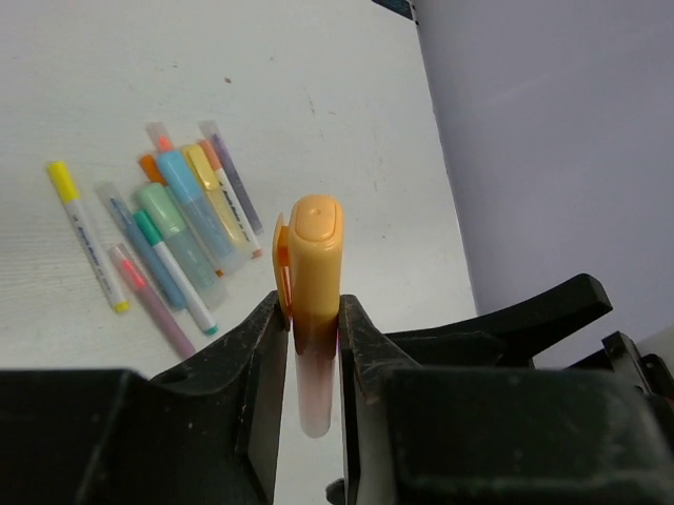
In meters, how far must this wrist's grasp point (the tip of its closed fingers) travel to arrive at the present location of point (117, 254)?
0.24

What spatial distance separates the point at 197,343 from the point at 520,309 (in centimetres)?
26.9

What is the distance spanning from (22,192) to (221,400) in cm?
31.8

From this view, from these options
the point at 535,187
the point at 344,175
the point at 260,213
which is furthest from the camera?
the point at 535,187

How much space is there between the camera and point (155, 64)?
0.38 meters

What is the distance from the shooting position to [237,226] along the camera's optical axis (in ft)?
1.30

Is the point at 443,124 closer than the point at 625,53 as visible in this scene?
No

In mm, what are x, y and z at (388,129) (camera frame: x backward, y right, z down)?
(-595, 85, -183)

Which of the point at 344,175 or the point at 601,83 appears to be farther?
the point at 601,83

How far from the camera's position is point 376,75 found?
598 mm

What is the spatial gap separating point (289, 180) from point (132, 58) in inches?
7.34

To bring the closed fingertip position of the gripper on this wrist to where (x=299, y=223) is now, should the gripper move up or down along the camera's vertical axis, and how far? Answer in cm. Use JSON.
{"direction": "up", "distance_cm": 2.5}

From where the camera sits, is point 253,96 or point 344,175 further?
point 344,175

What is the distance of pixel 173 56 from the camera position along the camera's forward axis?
0.39 m

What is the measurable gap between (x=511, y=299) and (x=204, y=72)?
57.6cm

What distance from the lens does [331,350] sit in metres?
0.14

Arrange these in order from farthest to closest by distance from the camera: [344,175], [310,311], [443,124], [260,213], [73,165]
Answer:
[443,124]
[344,175]
[260,213]
[73,165]
[310,311]

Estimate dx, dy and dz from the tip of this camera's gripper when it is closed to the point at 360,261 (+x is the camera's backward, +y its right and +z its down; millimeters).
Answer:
(-367, 45, -11)

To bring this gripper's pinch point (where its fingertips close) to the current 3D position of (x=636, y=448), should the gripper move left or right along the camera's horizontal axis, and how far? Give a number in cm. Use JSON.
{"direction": "right", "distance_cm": 2.8}

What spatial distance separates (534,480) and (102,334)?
0.35m

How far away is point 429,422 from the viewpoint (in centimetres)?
3.4

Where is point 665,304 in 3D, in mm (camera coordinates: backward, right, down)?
(-545, 448, 64)

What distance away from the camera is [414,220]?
0.60 m

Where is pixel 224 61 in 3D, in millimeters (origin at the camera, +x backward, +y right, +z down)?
(-428, -109, -203)

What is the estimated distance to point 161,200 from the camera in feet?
1.13

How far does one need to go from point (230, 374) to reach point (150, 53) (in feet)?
1.29

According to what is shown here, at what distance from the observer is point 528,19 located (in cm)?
62.1
